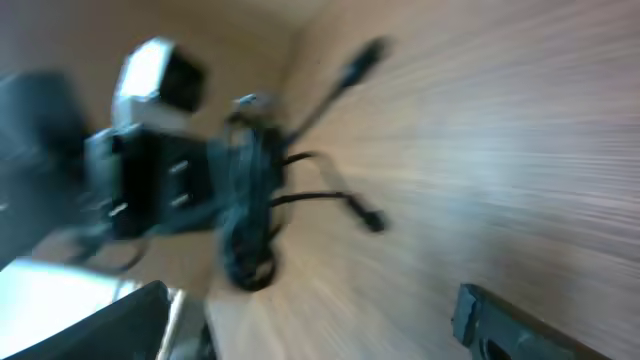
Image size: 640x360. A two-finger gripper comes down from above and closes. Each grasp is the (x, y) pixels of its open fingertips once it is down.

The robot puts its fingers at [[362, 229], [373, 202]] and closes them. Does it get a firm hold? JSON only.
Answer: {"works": true}

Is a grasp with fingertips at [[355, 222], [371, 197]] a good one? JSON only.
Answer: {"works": true}

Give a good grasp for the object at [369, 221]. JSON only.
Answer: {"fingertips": [[360, 228], [374, 199]]}

